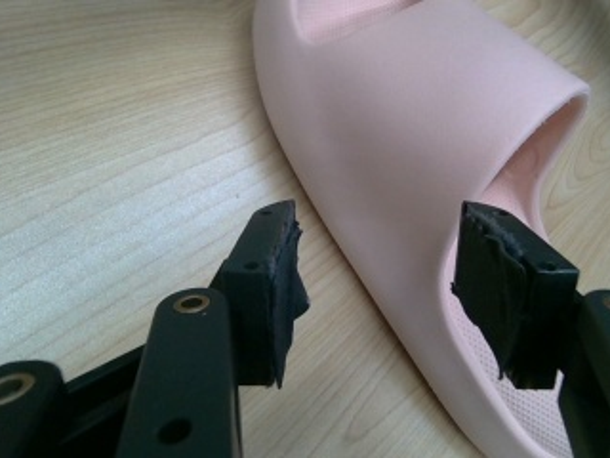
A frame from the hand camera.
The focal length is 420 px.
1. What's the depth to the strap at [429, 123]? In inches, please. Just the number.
5.3
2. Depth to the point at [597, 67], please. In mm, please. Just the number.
328
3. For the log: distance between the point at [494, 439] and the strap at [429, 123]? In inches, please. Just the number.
5.0
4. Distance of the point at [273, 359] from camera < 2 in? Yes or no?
no
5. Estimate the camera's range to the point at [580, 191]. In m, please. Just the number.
0.264
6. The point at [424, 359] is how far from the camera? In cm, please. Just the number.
16.5
